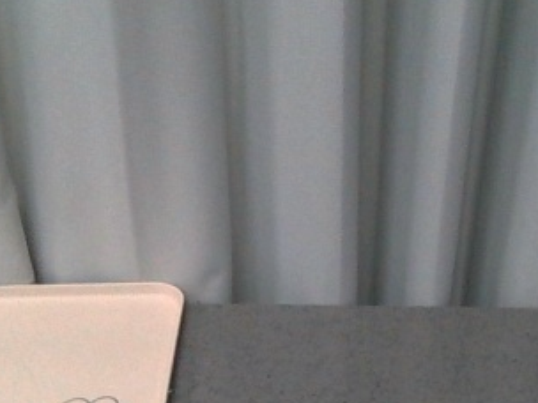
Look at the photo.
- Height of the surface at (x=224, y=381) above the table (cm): 0.0
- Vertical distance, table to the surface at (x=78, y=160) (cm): 14.5
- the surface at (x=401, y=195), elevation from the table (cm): 10.6
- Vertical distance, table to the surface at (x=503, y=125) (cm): 17.0
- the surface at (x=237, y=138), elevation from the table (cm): 16.1
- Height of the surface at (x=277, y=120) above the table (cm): 18.1
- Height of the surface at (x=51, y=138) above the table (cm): 16.5
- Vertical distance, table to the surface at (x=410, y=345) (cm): 0.0
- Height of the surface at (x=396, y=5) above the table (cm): 27.1
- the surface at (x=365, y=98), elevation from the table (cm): 19.7
